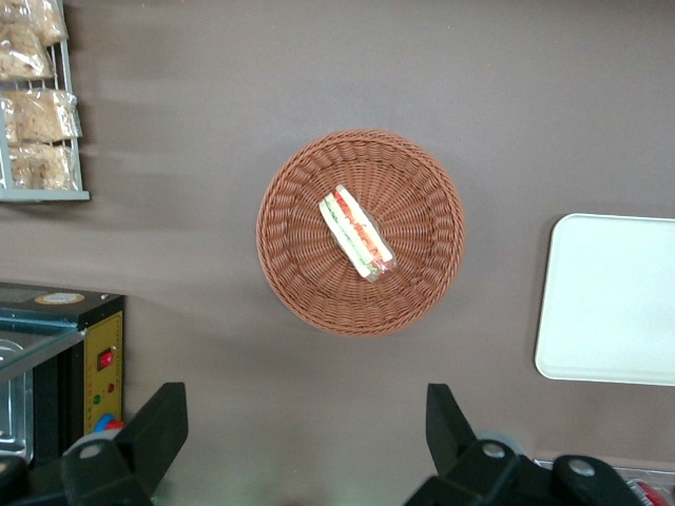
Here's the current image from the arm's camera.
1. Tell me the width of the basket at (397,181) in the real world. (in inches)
Roughly 11.4 in.
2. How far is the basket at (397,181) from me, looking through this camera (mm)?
Roughly 607 mm.
